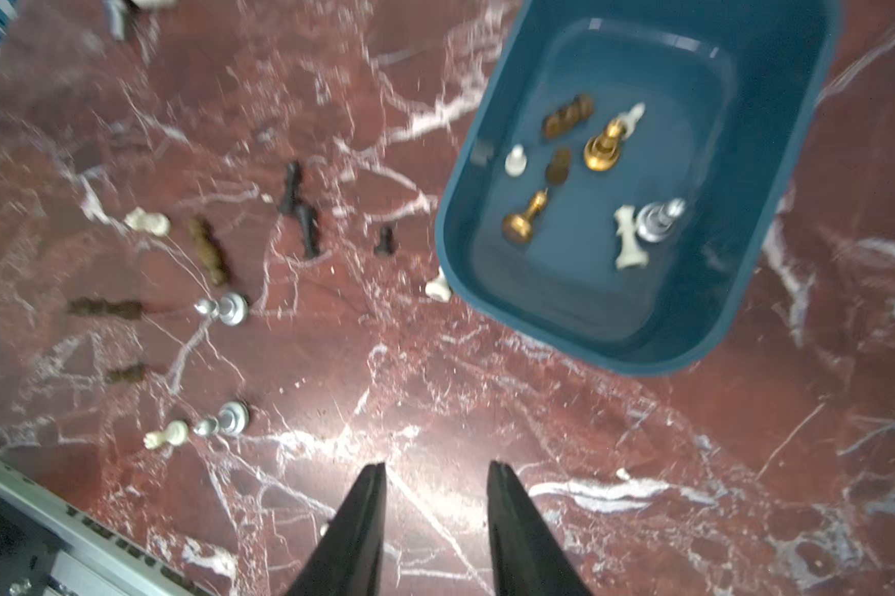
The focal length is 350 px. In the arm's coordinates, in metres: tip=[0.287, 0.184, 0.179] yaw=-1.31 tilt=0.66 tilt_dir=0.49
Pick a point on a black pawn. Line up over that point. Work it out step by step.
Black pawn: at (305, 212)
Going straight down, the gripper lands at: (474, 399)
Gap right in the picture ≈ -0.139 m
Gap up in the picture ≈ 0.139 m
Picture right, in the arm's axes = (cos(yaw), sin(yaw)) = (cos(-1.31), sin(-1.31)) = (0.258, -0.966)
Picture up, in the arm's axes = (-sin(yaw), cos(yaw)) = (0.966, 0.258)
Move = gap right · picture right + gap up · picture up = -0.139 · (0.258, -0.966) + 0.139 · (0.966, 0.258) = (0.098, 0.170) m
Goal = tip + move = (0.287, 0.184) + (0.098, 0.170) = (0.385, 0.354) m
Distance to move = √(0.098² + 0.170²) = 0.196 m
Already lined up (within 0.02 m)? 0.196 ≥ 0.02, so no
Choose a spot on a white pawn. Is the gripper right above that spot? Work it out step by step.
White pawn: at (172, 435)
Going straight down, the gripper lands at: (474, 399)
Gap right in the picture ≈ -0.258 m
Gap up in the picture ≈ -0.036 m
Picture right, in the arm's axes = (cos(yaw), sin(yaw)) = (cos(-1.31), sin(-1.31)) = (0.258, -0.966)
Picture up, in the arm's axes = (-sin(yaw), cos(yaw)) = (0.966, 0.258)
Move = gap right · picture right + gap up · picture up = -0.258 · (0.258, -0.966) + (-0.036) · (0.966, 0.258) = (-0.101, 0.240) m
Goal = tip + move = (0.287, 0.184) + (-0.101, 0.240) = (0.186, 0.424) m
Distance to move = √((-0.101)² + 0.240²) = 0.260 m
Lined up (within 0.02 m)? 0.260 ≥ 0.02, so no
